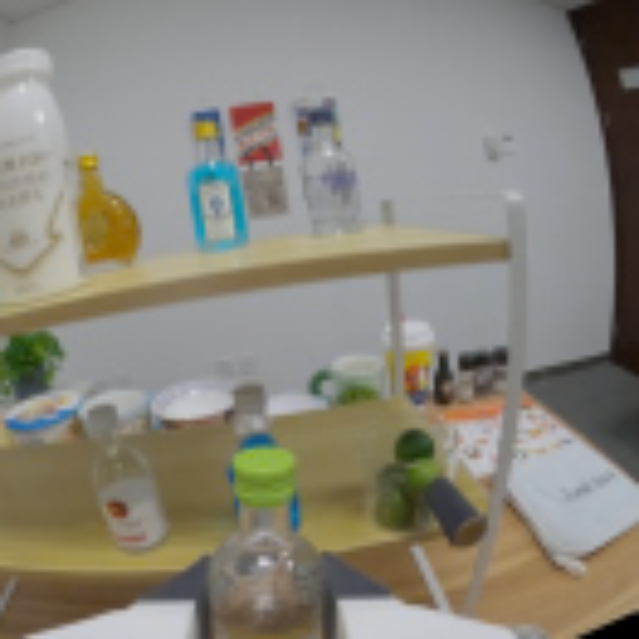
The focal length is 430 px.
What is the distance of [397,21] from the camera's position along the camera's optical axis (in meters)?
1.84

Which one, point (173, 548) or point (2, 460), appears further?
point (2, 460)

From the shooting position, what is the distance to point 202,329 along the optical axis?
2.01 metres

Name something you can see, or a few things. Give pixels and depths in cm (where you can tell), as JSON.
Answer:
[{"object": "small clear bottle", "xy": [265, 631]}, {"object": "round amber bottle", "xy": [104, 217], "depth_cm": 27.9}, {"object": "white bottle", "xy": [26, 173], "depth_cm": 16.4}, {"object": "small red-labelled bottle", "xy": [129, 499], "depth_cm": 21.4}, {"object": "plant", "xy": [26, 363], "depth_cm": 119.9}, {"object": "blue bottle", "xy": [212, 182], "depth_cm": 28.0}]

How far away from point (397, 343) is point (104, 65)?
2.08m

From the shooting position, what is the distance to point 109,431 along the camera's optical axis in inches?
8.42

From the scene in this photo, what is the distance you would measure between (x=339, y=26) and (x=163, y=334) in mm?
1830

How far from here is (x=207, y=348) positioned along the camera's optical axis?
2036mm

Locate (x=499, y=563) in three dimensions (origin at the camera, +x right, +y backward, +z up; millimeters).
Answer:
(201, -365, -246)

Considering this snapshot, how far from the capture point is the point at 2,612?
11.09 inches

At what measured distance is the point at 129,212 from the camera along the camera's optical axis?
0.29 m

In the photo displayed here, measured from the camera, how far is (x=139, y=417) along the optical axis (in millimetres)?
606

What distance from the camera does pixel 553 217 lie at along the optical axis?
7.391 feet

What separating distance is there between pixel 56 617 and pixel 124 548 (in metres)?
0.23

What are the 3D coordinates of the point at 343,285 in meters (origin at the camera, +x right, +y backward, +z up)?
(0.123, -2.100, 0.169)

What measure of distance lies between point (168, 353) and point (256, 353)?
17.25 inches

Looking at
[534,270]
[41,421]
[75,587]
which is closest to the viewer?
[75,587]

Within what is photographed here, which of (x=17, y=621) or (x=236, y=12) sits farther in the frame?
(x=236, y=12)
